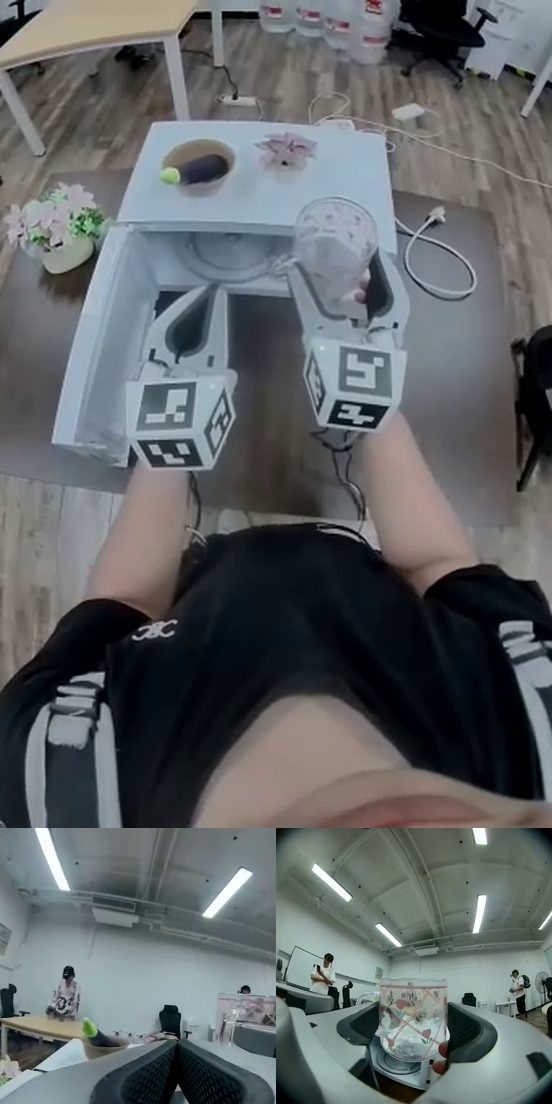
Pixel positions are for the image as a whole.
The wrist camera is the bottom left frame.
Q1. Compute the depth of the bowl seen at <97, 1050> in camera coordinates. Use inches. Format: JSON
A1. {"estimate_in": 12}

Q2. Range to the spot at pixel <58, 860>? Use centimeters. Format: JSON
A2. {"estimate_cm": 189}

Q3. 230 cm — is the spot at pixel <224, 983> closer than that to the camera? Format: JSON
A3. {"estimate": false}

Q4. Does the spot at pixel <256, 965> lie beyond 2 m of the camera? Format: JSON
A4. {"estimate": true}

